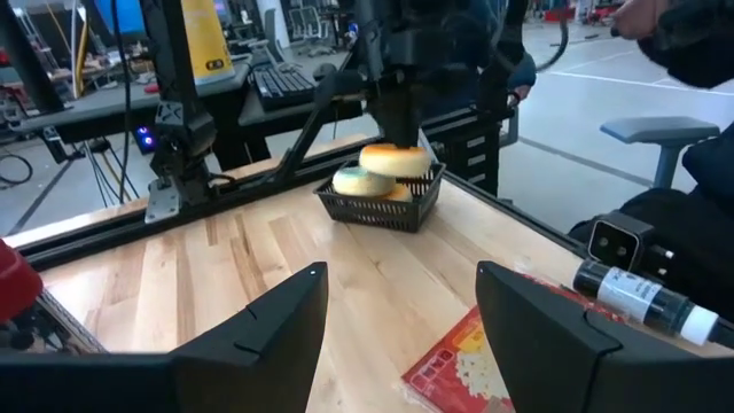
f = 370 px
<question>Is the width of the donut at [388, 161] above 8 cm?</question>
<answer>No</answer>
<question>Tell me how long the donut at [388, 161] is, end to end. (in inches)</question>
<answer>around 3.0 in</answer>
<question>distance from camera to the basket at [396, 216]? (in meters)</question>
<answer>The depth is 0.464 m.</answer>
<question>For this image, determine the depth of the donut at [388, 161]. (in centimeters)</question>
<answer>About 41.0 cm from the camera.</answer>
